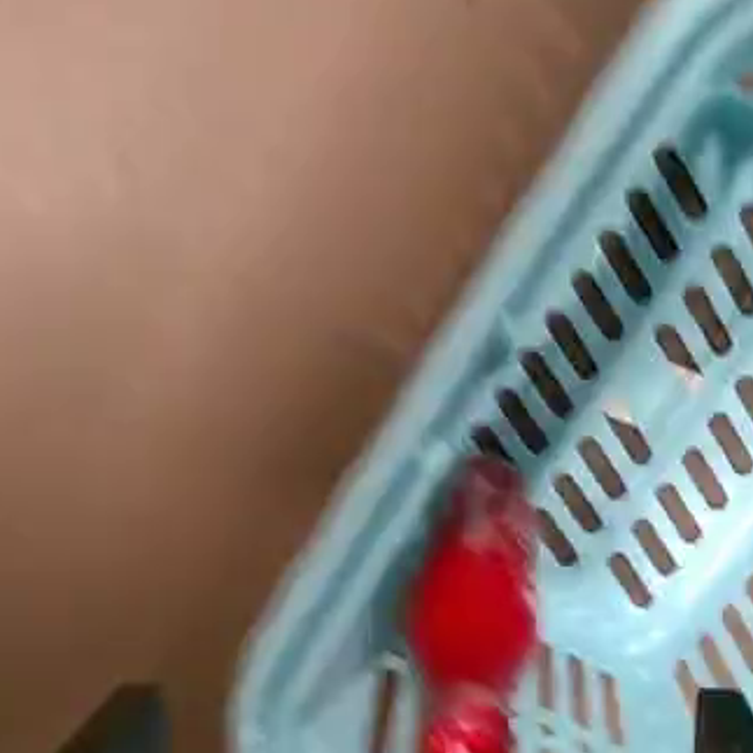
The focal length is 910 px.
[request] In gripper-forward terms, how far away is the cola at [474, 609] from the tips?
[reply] 16.5 cm
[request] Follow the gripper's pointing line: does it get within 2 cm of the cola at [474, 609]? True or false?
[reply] False
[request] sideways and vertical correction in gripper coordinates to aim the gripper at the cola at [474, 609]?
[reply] Right 0.2 cm, down 4.2 cm
